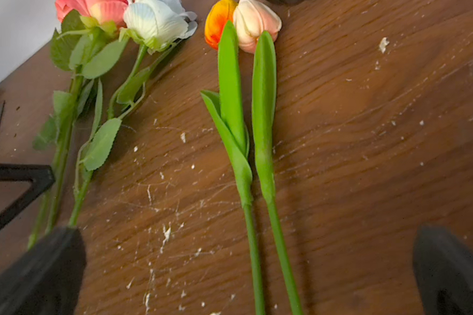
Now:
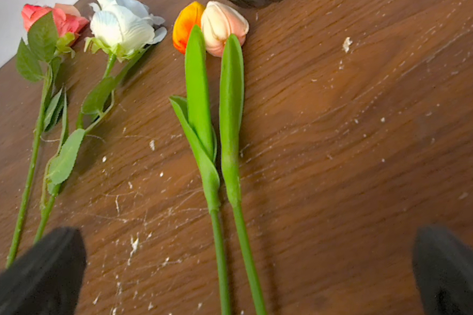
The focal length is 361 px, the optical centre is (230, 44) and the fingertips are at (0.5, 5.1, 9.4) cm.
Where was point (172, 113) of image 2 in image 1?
[203, 107]
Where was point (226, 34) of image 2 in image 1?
[259, 31]
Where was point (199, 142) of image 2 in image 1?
[232, 137]
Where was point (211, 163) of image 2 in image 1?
[244, 158]
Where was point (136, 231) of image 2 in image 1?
[168, 221]
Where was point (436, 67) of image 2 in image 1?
out of view
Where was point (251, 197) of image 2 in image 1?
[284, 194]
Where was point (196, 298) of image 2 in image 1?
[229, 289]
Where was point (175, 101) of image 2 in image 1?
[206, 95]
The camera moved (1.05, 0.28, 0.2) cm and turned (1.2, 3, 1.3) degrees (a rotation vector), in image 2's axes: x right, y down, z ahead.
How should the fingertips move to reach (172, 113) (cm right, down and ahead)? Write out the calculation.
In image 1: (203, 107)
Lens distortion: small
With the camera's turn undone = (203, 107) rotated by (-1.2, -3, -1.3) degrees = (185, 116)
Disparity in x = 185 - 172 = 13 px
Pixels from centre = 185 - 230 = -45 px
Depth = (focal length * move right - pixels from centre * move ahead) / disparity = (361 * 1.05 - (-45) * 0.2) / 13 = (379.05 - (-9)) / 13 = 388.05 / 13 = 29.9 cm
Right of the camera: about -4.8 cm
Down from the camera: about 5.4 cm
Offset = (right, down, depth) - fingertips = (-4.8, 5.4, 29.9) - (0.5, 5.1, 9.4) = (-5.3, 0.3, 20.5) cm
Would closing now pinch that exact spot? no
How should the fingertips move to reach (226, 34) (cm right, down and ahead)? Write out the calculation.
In image 1: (259, 31)
Lens distortion: small
With the camera's turn undone = (259, 31) rotated by (-1.2, -3, -1.3) degrees = (240, 38)
Disparity in x = 240 - 226 = 14 px
Pixels from centre = 240 - 230 = 10 px
Depth = (focal length * move right - pixels from centre * move ahead) / disparity = (361 * 1.05 - 10 * 0.2) / 14 = (379.05 - 2) / 14 = 377.05 / 14 = 26.9 cm
Right of the camera = (x - centre x) * depth / focal length = (226 - 230) * 26.9 / 361 = -0.3 cm
Down from the camera = (y - centre y) * depth / focal length = (34 - 44) * 26.9 / 361 = -0.7 cm
Offset = (right, down, depth) - fingertips = (-0.3, -0.7, 26.9) - (0.5, 5.1, 9.4) = (-0.8, -5.8, 17.5) cm
Would closing now pinch that exact spot? no
